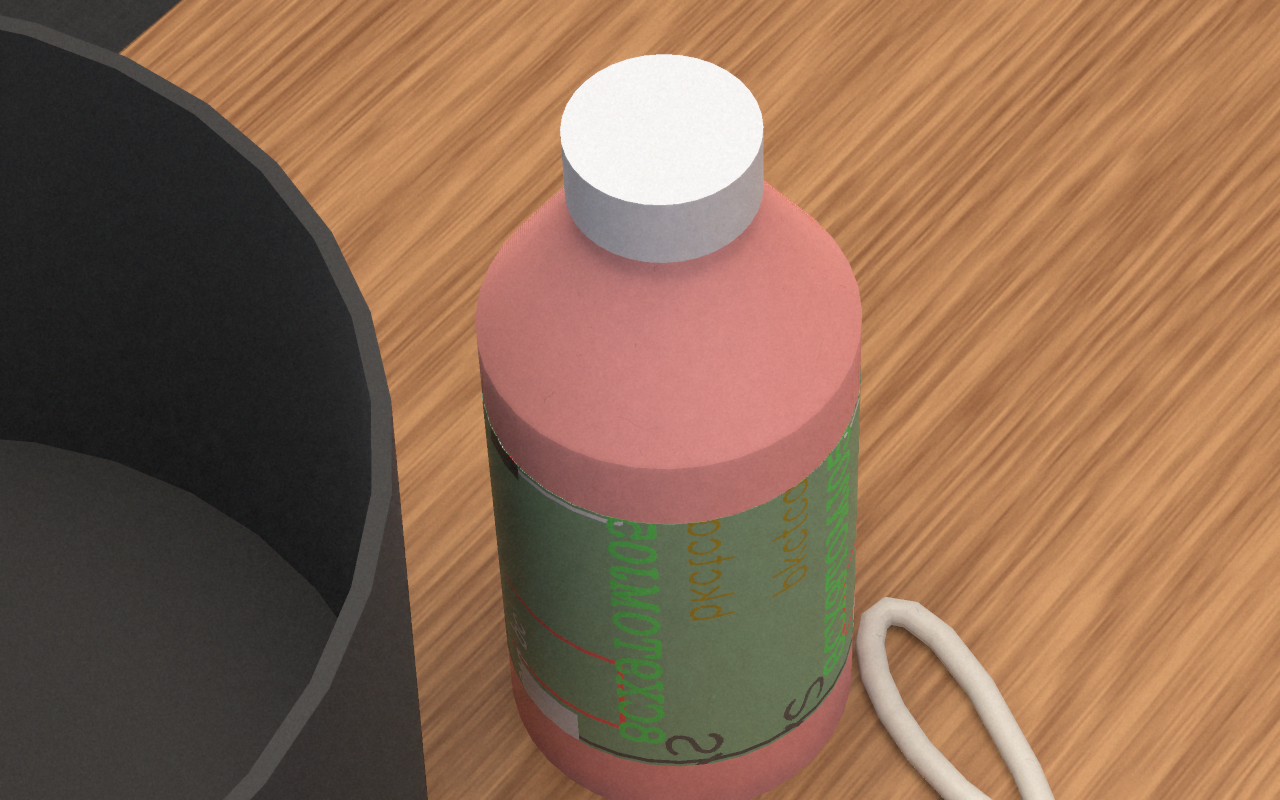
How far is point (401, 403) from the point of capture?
0.691m

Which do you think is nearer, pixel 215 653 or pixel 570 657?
pixel 570 657

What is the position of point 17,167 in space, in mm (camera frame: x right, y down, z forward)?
(-106, -39, 621)

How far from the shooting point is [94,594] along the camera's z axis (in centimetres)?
66.1

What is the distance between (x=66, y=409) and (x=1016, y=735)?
18.3 centimetres

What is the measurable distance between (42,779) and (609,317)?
0.505ft

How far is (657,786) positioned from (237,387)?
0.100 metres

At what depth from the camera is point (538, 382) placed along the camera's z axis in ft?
1.835

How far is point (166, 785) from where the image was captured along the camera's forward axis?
0.635 m

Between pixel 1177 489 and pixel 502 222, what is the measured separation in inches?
5.63

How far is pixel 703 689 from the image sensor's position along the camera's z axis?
1.981 ft

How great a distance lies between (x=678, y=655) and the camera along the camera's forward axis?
59.5 centimetres

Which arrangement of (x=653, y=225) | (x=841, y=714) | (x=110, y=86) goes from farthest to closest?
(x=841, y=714), (x=110, y=86), (x=653, y=225)

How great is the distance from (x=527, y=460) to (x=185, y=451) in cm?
11.4

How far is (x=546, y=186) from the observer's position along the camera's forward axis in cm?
72.3

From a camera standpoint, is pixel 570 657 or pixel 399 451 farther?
pixel 399 451

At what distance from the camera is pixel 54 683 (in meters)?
0.649

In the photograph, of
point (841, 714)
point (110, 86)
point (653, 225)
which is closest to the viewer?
point (653, 225)

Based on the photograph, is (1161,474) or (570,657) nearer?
(570,657)

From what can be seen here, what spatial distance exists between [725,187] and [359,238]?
0.642ft

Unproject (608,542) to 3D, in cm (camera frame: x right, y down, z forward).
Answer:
(-0.5, 2.2, 57.3)

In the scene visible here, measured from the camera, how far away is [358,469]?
0.593 m

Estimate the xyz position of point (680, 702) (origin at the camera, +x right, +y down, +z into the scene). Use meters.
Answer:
(0.007, 0.050, 0.606)
